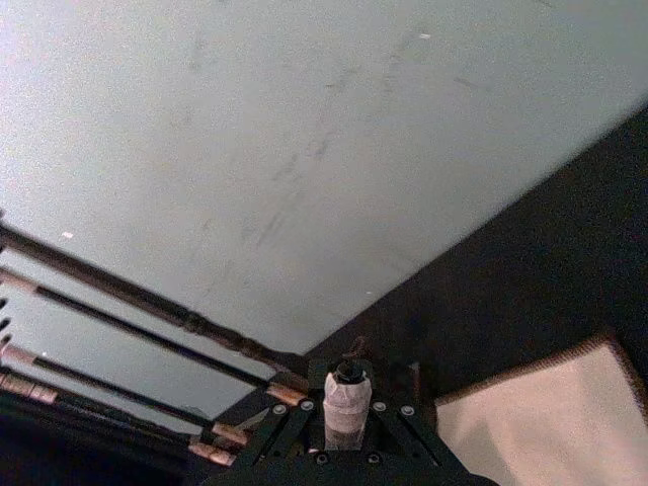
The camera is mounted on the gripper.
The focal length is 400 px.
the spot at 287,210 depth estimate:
16 in
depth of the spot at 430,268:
16 in
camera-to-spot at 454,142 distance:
13 in
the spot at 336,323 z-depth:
22 in
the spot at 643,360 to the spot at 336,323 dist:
15 in
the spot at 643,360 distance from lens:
8 in
